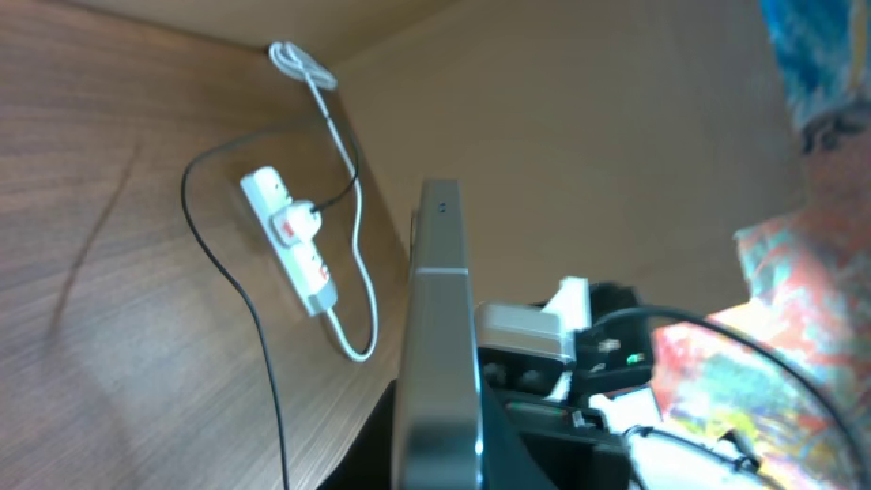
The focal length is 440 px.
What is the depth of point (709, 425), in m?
2.317
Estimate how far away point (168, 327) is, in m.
0.394
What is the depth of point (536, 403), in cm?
22.1
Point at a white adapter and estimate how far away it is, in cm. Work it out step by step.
Location: (289, 219)
Edges: (264, 168), (333, 304)
Size in pixels = √((333 − 264)² + (304 − 168)²) = 153 px
Real size ≈ 20.2 cm
Depth = focal length × real size ÷ size in pixels = 440 × 20.2 ÷ 153 = 58.1 cm
